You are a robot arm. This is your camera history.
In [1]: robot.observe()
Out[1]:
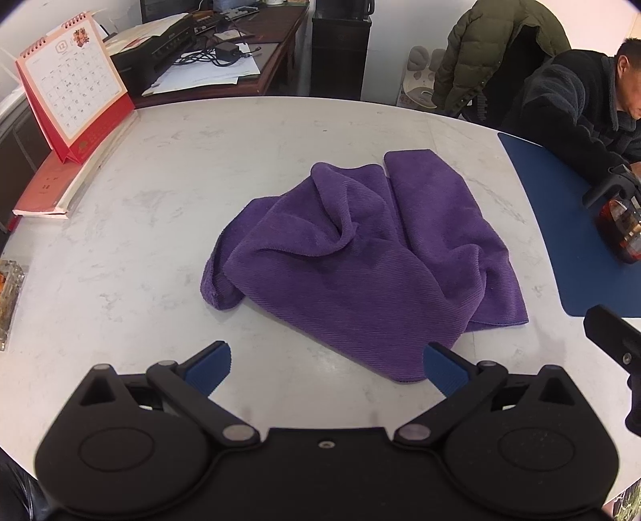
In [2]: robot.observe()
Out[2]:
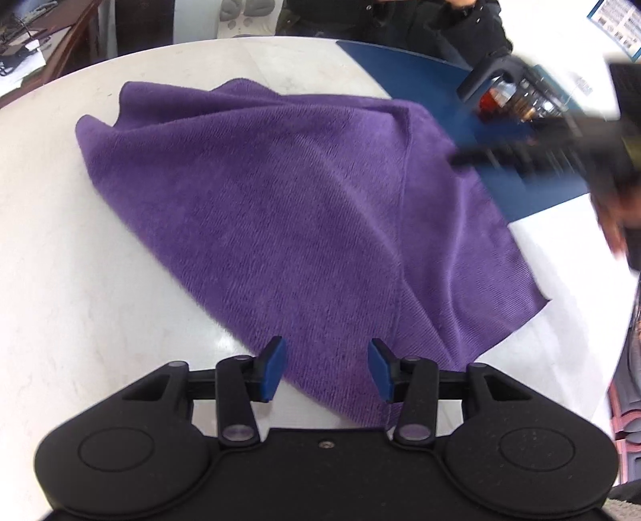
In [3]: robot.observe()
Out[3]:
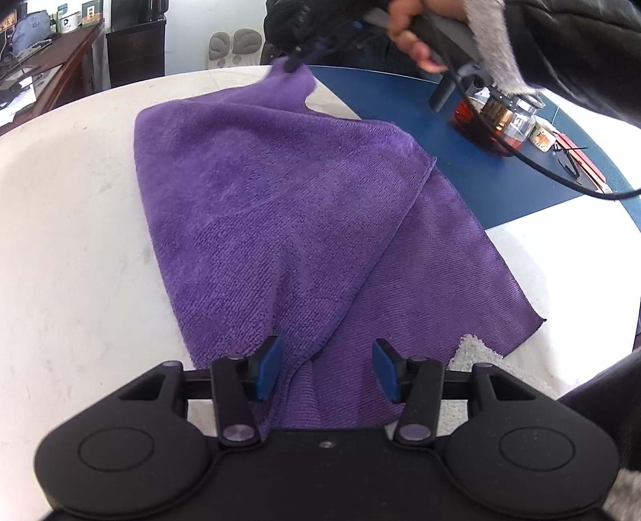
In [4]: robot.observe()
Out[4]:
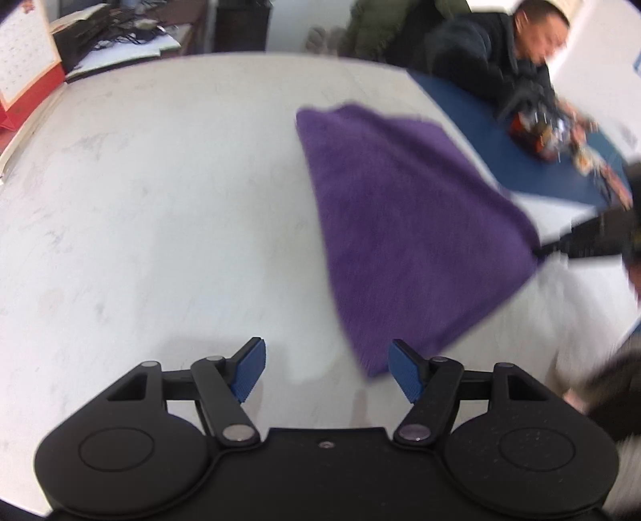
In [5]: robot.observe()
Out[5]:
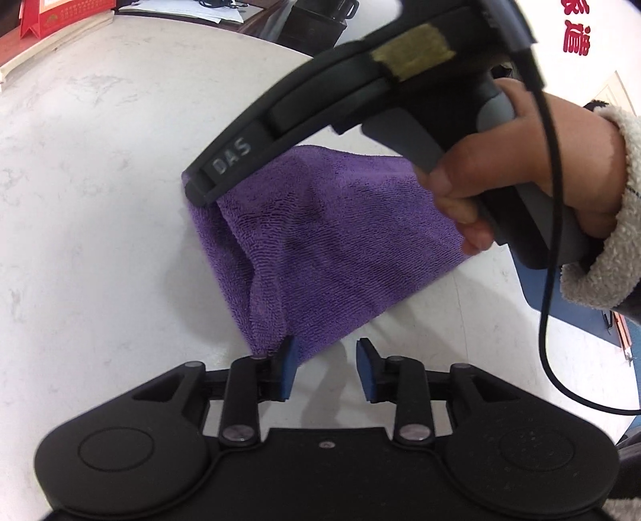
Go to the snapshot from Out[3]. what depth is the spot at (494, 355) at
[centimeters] Approx. 16.9 centimeters.
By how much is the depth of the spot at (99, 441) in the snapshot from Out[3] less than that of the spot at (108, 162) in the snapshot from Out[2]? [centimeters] 13.3 centimeters.
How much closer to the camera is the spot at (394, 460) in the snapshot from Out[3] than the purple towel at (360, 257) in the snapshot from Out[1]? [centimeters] 25.1 centimeters.
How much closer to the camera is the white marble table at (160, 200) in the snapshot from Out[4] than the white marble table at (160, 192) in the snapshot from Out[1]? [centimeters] 10.6 centimeters.
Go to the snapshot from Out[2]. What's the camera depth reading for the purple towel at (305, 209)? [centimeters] Approx. 21.0 centimeters.
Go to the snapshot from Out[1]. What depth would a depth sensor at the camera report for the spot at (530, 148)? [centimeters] Approx. 47.5 centimeters.
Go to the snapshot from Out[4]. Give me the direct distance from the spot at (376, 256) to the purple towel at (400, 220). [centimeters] Approx. 5.5 centimeters.
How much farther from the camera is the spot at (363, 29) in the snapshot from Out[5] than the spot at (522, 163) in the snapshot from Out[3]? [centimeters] 94.9 centimeters.
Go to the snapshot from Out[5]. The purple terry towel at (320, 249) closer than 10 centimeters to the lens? Nope.
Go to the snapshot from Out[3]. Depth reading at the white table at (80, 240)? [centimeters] Approx. 14.8 centimeters.
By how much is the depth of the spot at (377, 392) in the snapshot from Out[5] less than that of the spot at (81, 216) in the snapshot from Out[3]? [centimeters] 5.7 centimeters.
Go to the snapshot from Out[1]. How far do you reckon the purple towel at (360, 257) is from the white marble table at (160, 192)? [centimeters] Approx. 29.2 centimeters.
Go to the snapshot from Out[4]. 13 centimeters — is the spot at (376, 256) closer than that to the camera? Nope.
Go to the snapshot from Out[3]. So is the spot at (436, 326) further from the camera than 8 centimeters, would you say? Yep.
